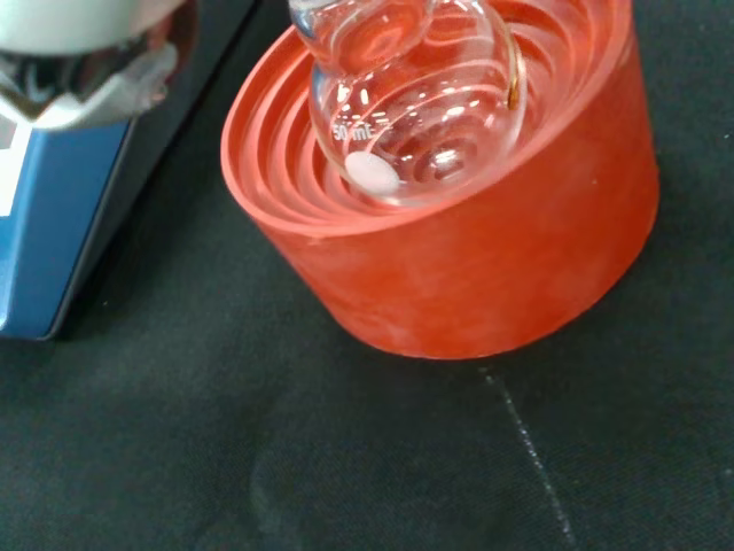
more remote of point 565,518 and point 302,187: point 302,187
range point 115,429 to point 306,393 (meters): 0.06
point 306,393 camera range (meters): 0.17
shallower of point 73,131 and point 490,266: point 490,266
